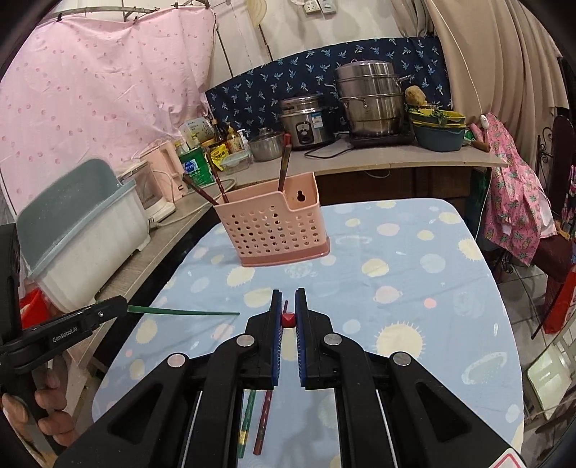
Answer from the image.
Tell me if point (338,115) is beyond 0.8 meters from the camera. Write 1 for yes and 0 for no.
1
Of point (343,95) and point (280,198), which lies nearer to the camera?
point (280,198)
Checking: how far is point (372,203) from my camera right now (metres)? Roughly is fine. Digits only.
0.52
